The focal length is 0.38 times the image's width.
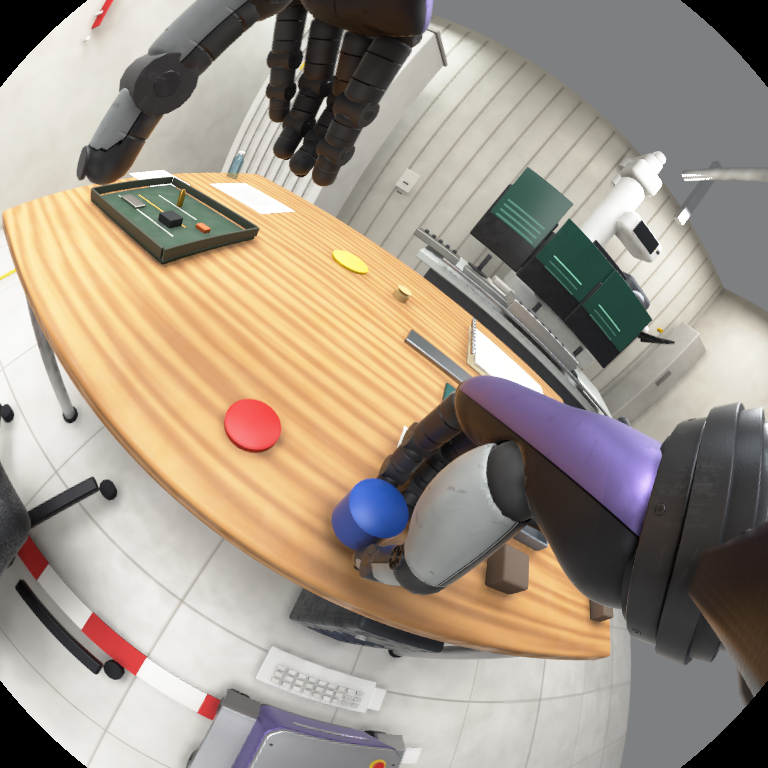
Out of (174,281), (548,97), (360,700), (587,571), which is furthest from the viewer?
(548,97)

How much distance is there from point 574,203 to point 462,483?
321.3 cm

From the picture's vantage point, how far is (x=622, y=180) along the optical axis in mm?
1401

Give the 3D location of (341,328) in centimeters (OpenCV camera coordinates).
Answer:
(-7.8, -10.2, 52.7)

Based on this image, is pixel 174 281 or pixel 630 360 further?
pixel 630 360

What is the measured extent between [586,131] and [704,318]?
2523 millimetres

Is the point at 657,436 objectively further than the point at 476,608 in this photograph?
Yes

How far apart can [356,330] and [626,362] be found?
3.634 metres

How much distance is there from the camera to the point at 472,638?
25.3 centimetres

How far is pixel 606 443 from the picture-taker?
7.8cm

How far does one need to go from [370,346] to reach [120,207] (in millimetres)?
652

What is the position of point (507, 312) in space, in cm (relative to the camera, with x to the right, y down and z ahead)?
(65.7, -38.0, 143.0)

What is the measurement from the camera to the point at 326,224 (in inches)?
35.41

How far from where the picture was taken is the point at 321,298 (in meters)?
0.558

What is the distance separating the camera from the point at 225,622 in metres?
0.580

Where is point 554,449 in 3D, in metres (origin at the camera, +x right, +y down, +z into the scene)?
(0.063, 0.024, 0.094)

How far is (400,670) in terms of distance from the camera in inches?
27.87

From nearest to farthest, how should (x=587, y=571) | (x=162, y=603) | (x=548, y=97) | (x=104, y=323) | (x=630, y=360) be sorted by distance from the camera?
(x=587, y=571), (x=104, y=323), (x=162, y=603), (x=548, y=97), (x=630, y=360)

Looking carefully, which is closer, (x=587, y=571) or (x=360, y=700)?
(x=587, y=571)

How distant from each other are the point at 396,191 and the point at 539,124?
1.655 meters

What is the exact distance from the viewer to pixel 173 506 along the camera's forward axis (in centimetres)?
72.6

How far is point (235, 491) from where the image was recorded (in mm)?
246

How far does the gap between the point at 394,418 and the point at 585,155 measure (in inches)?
127.81
